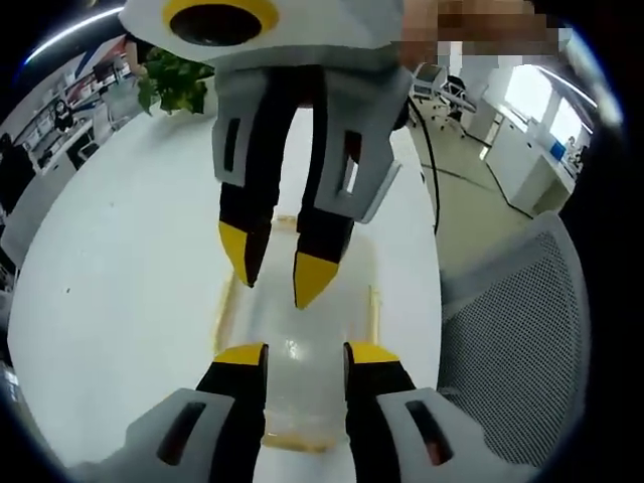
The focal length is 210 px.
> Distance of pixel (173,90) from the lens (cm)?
34.8 cm
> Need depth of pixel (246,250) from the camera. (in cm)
11.4 cm
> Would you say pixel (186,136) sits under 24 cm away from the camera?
no
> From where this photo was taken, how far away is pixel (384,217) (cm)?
29.2 cm
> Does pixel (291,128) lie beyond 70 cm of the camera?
no
